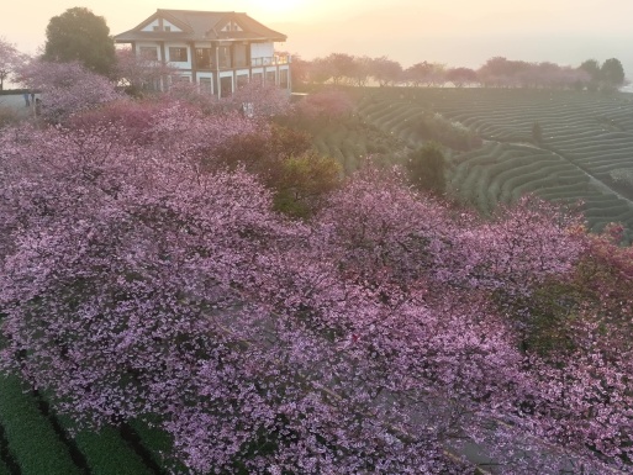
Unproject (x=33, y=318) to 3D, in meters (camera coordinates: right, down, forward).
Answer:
(-9.24, 2.66, 17.21)

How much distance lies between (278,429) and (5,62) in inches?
2059

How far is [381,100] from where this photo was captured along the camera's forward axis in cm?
7549

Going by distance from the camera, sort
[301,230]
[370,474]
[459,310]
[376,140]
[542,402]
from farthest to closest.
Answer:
[376,140] → [301,230] → [459,310] → [542,402] → [370,474]

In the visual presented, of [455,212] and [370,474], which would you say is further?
[455,212]

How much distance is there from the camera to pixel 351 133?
5353 cm

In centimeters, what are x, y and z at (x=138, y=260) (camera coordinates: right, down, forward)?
(-579, 76, 1724)

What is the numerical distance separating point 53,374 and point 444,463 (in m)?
11.7

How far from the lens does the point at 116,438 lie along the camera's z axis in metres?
16.1

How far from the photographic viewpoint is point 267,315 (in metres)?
16.9

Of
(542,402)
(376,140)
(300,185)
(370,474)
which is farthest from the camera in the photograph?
(376,140)

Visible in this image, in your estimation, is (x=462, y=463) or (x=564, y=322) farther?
(x=564, y=322)

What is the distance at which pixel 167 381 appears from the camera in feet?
49.6

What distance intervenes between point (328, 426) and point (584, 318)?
10900 mm

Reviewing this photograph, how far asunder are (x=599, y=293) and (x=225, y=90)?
41575mm

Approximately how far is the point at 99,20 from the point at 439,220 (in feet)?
123

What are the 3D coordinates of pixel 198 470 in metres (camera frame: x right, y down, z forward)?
(-3.17, 6.24, 14.21)

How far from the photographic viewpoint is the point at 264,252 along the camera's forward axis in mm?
20684

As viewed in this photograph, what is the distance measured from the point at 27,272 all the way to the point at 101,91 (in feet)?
88.5

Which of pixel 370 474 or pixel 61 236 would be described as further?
pixel 61 236

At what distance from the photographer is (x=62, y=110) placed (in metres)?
39.4

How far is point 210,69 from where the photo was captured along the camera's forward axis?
5222cm

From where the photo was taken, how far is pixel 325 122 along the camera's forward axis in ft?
175
